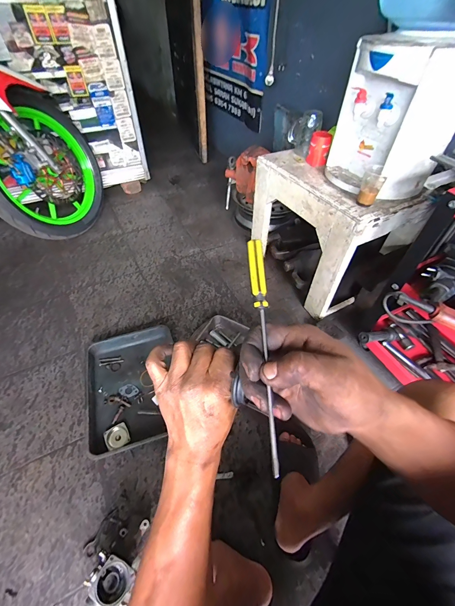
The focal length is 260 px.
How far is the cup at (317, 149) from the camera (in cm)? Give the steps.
Edge pixels: (324, 130), (314, 167)
Real size ≈ 12.9 cm
Apparent size = √((324 - 314)² + (167 - 130)²) = 38 px
Depth = focal length · real size / apparent size = 260 · 12.9 / 38 = 88.3 cm
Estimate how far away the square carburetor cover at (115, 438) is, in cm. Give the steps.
Edge pixels: (104, 442), (129, 432)
Real size ≈ 7.2 cm
Apparent size = √((129 - 104)² + (442 - 432)²) = 27 px
Depth = focal length · real size / apparent size = 260 · 7.2 / 27 = 69.3 cm
